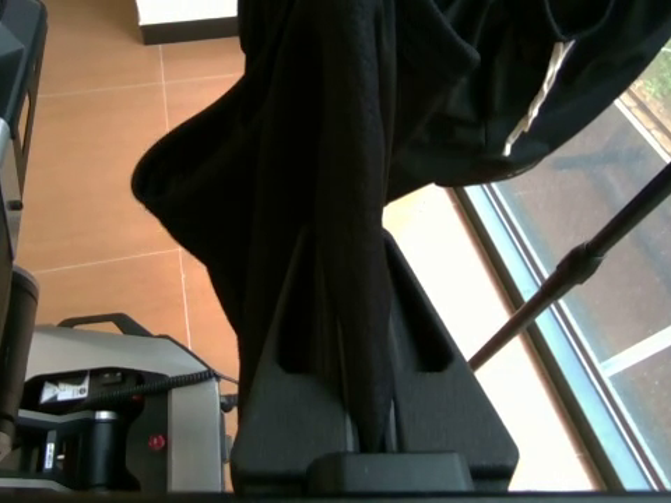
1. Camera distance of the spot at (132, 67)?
approx. 1.74 m
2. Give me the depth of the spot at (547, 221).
approx. 1.37 m
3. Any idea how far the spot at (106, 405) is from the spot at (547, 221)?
approx. 1.26 m
